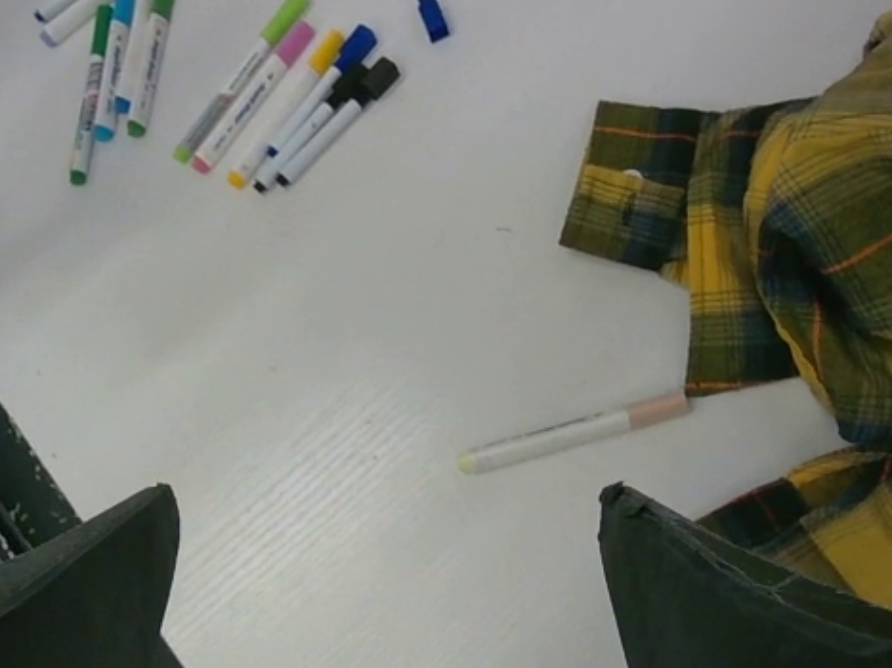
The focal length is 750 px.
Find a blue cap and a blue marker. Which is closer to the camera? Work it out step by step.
Blue cap: pixel (354, 48), depth: about 47.8 cm
Blue marker: pixel (125, 0), depth: about 53.8 cm
Comparison: 47.8 < 53.8
Answer: blue cap
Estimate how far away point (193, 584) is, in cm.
43.1
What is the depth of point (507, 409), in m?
0.411
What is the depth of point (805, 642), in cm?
7.6
